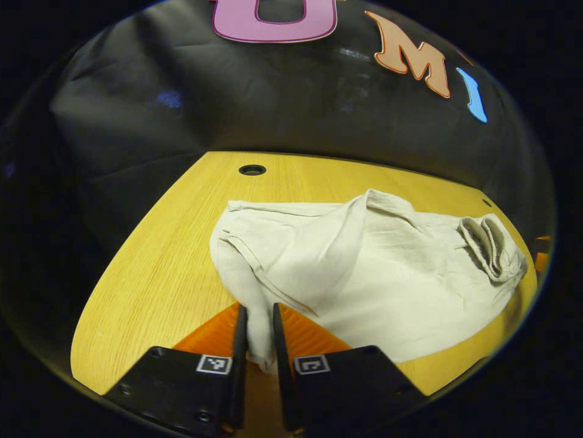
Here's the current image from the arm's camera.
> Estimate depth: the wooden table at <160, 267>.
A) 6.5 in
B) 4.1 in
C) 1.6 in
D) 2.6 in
A
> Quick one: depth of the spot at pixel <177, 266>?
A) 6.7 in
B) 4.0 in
A
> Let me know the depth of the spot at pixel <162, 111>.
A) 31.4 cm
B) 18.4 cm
A
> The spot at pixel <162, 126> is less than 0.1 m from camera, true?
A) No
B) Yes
A
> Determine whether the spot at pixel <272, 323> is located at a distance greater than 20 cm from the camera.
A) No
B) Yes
A
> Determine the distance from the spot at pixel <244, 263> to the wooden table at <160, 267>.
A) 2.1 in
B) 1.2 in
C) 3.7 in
C
